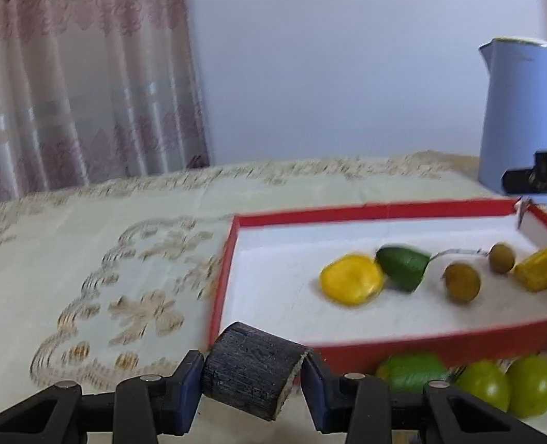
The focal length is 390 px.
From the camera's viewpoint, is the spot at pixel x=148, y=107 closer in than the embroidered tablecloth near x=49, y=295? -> no
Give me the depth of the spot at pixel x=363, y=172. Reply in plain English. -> The distance from the camera to the spot at pixel x=363, y=172 is 0.596 m.
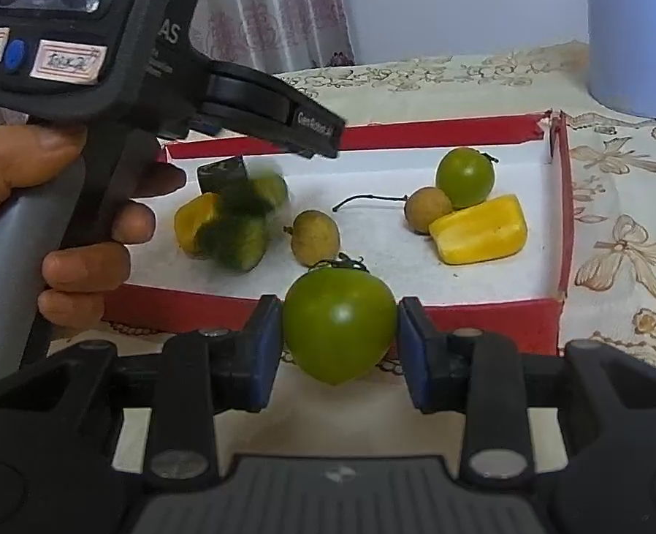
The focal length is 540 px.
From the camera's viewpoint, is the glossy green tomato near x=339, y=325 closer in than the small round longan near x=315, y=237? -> yes
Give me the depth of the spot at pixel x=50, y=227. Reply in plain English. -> The distance from the camera to the spot at pixel x=50, y=227 is 0.162 m.
